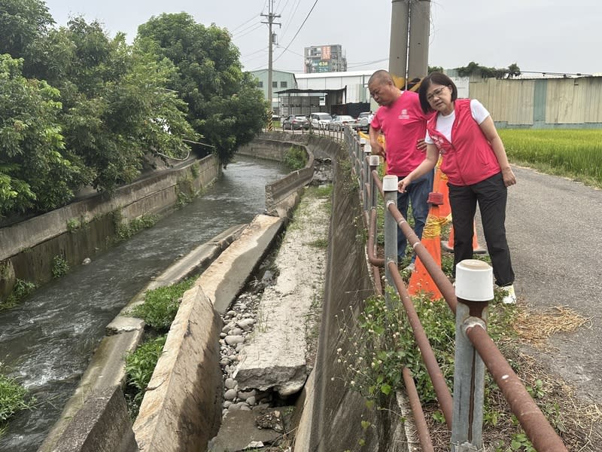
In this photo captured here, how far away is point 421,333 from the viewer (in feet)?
7.09

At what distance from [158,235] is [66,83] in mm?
4579

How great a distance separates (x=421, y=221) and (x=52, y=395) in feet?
16.1

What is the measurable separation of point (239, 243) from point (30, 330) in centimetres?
429

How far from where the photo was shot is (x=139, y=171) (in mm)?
16219

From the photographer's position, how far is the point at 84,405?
3.34 m

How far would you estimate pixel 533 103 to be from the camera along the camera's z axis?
96.5 feet

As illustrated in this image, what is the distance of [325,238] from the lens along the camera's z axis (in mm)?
11211

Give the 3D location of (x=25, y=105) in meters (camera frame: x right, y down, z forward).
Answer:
(-4.88, -2.13, 8.96)

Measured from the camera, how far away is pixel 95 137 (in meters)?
12.4

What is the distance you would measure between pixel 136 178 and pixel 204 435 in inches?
516

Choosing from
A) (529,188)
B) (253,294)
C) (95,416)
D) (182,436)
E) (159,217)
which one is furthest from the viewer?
(159,217)

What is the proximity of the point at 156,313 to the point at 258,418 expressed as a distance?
118 inches

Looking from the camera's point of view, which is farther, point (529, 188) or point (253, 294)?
point (529, 188)

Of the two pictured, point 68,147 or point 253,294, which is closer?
point 253,294

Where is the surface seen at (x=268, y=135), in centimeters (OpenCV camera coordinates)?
(-235, -646, 3625)

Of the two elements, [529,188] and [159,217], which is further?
[159,217]

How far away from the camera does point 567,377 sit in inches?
114

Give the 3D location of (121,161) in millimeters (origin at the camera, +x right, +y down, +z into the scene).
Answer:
(-4642, -1664, 13055)

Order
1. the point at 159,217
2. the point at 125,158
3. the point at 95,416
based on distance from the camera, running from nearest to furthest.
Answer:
the point at 95,416 < the point at 125,158 < the point at 159,217

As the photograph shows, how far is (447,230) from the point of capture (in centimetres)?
654

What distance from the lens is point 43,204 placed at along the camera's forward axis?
10.8 metres

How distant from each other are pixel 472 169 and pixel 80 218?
34.8ft
